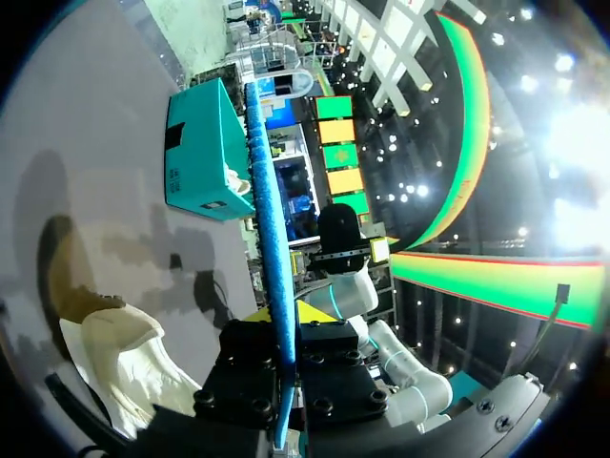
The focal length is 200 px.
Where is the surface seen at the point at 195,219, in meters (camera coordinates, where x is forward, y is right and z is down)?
(0.485, -0.270, -0.022)

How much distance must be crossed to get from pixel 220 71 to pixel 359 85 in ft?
19.596

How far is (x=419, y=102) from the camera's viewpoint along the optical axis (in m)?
3.990

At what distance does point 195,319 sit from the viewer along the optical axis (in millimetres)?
365

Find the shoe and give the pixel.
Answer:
(115, 363)

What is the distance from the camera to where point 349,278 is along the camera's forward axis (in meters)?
0.425

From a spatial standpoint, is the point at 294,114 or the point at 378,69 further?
the point at 294,114

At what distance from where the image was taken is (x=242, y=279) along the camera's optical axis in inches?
32.19

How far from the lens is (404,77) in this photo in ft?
13.381

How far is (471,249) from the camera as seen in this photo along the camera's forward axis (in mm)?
3773

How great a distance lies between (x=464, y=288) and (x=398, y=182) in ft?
12.867

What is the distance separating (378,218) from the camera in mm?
7028

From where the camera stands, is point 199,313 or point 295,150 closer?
point 199,313

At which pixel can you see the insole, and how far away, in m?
(272,230), 0.055 m

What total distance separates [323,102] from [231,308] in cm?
746.2

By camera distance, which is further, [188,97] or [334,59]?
[334,59]

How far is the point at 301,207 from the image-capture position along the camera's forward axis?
6504mm

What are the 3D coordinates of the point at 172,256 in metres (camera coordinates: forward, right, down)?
(0.344, -0.249, 0.055)

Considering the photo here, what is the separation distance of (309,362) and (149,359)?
190mm
